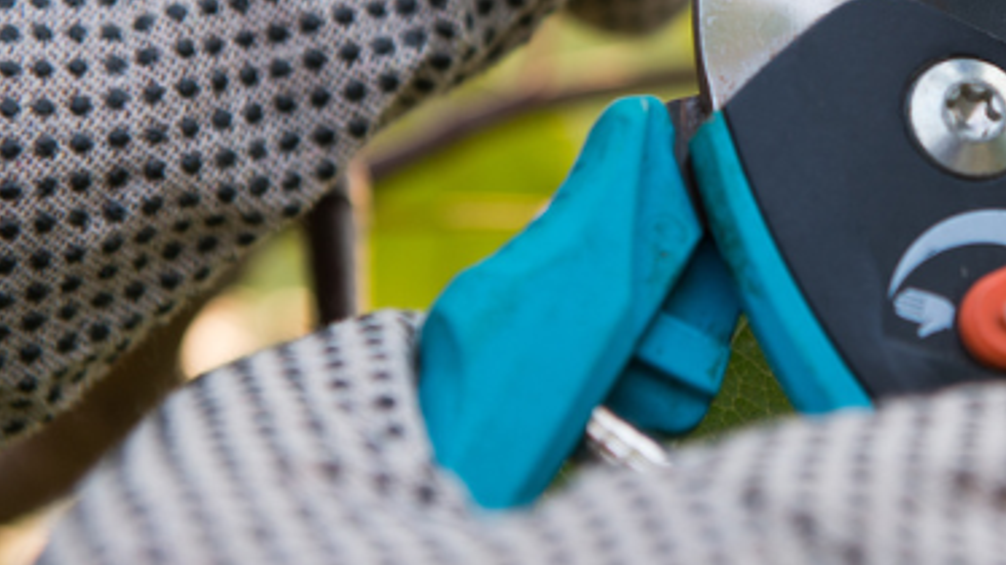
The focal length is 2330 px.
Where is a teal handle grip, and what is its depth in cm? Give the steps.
Pixel: (555, 308)
Endpoints: (458, 474), (668, 119)
Size in the image = √((668 - 458)² + (474 - 119)²) = 412 px
Real size ≈ 4.1 cm
Distance from the camera = focal length × real size / size in the image = 2330 × 4.1 / 412 = 23.2 cm
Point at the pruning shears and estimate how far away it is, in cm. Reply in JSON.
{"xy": [848, 146], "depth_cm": 23.8}
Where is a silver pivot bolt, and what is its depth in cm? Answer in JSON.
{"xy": [969, 117], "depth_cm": 24.3}
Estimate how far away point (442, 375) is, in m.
0.232
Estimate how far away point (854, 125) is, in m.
0.239
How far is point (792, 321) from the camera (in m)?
0.231
